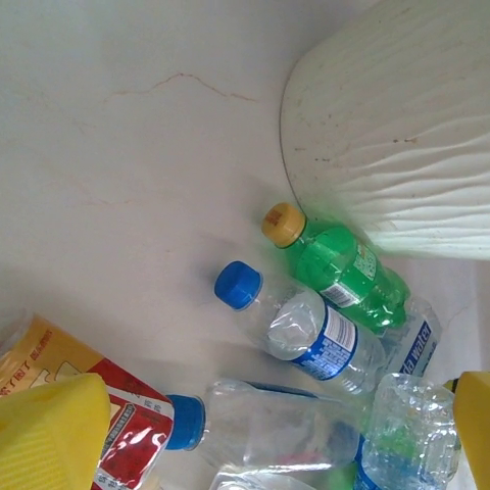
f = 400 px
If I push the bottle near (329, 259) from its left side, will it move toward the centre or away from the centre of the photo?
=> Away from the centre.
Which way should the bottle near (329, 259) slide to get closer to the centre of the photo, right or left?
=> Left.
